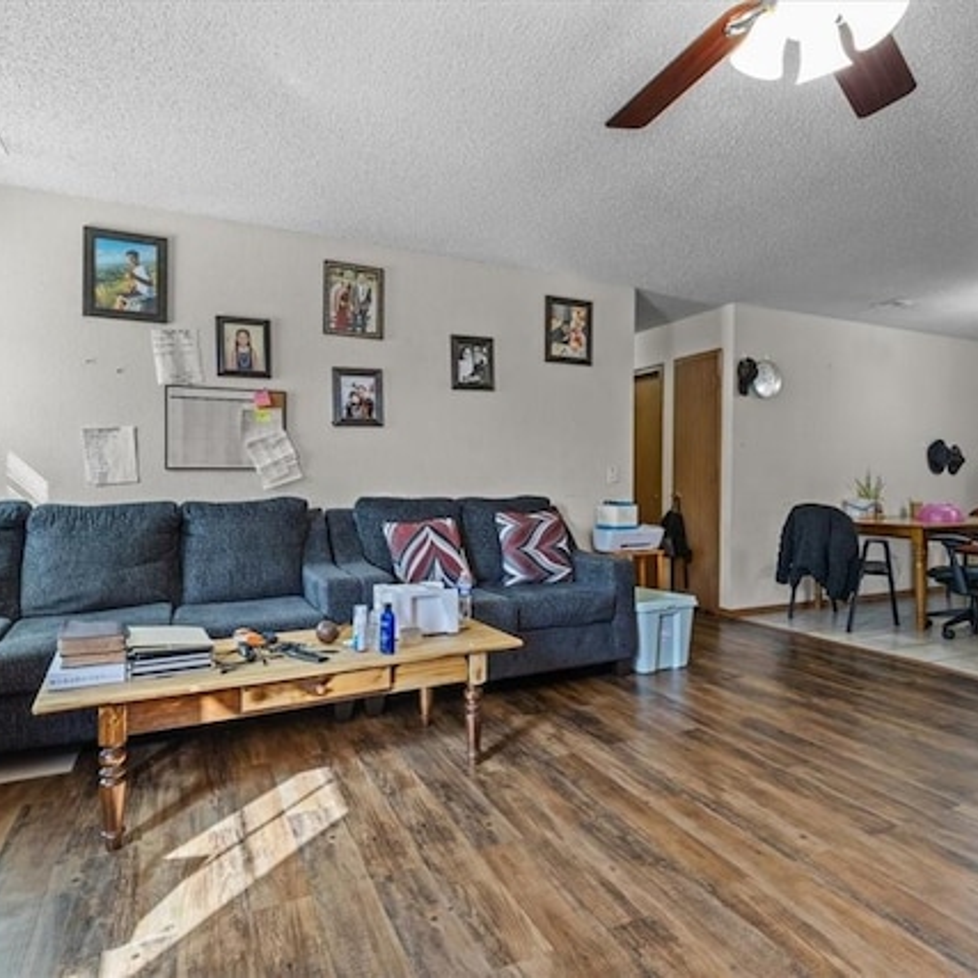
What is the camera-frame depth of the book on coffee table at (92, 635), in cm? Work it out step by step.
Opposite edges: (57, 639), (126, 636)
Real size across the line of sight ~ 20.1 cm
Size in the image = sqrt((126 - 57)**2 + (639 - 636)**2) = 69 px
Focal length ~ 690 px
Distance = focal length * real size / size in the image = 690 * 20.1 / 69 = 201.0 cm
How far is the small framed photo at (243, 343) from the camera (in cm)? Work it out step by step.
Opposite edges: (243, 316), (243, 378)
Real size across the line of sight ~ 32.0 cm
Size in the image = 378 - 316 = 62 px
Distance = focal length * real size / size in the image = 690 * 32.0 / 62 = 356.1 cm
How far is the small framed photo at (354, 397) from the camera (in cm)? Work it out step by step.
Opposite edges: (357, 367), (357, 427)
Real size across the line of sight ~ 33.5 cm
Size in the image = 427 - 367 = 60 px
Distance = focal length * real size / size in the image = 690 * 33.5 / 60 = 385.2 cm
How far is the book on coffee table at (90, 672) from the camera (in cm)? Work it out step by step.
Opposite edges: (46, 672), (127, 672)
Real size across the line of sight ~ 23.0 cm
Size in the image = 127 - 46 = 81 px
Distance = focal length * real size / size in the image = 690 * 23.0 / 81 = 195.9 cm
